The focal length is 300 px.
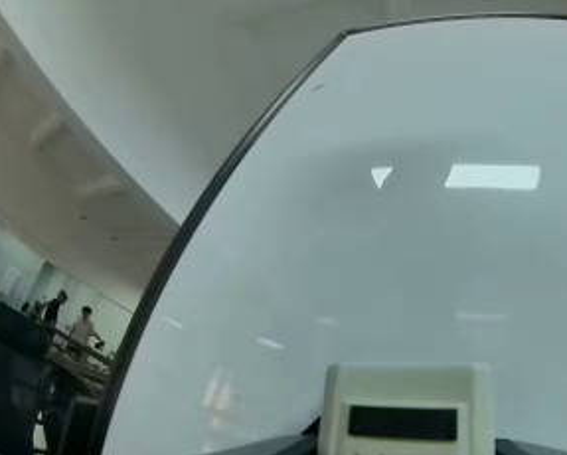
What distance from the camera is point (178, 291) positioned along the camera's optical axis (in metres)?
0.23

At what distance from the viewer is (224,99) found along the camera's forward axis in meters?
2.82

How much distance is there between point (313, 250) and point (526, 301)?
0.12m

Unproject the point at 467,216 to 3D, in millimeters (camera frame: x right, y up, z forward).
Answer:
(98, 10, 143)

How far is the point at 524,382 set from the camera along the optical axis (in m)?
0.08

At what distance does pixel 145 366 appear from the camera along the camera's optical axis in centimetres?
19.6

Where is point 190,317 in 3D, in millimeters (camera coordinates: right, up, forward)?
(-64, -57, 202)

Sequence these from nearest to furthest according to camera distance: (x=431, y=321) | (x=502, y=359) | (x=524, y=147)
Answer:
(x=502, y=359) → (x=431, y=321) → (x=524, y=147)

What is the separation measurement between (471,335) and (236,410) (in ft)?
0.40

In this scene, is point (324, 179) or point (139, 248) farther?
point (139, 248)

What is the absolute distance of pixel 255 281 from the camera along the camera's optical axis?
191 millimetres

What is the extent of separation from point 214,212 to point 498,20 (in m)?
0.45

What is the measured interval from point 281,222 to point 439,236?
110 mm

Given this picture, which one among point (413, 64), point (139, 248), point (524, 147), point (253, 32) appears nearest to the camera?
point (524, 147)

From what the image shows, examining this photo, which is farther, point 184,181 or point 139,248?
point 139,248

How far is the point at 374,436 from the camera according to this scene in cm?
7.6

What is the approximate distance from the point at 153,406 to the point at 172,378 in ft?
0.07

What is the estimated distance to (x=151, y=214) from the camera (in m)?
3.00

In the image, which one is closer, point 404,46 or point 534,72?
point 534,72

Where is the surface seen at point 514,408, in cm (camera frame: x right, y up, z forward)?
(8.3, -6.8, 7.5)

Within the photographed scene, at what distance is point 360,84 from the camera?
318mm

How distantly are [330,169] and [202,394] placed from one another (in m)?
0.17

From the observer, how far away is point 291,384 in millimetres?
134
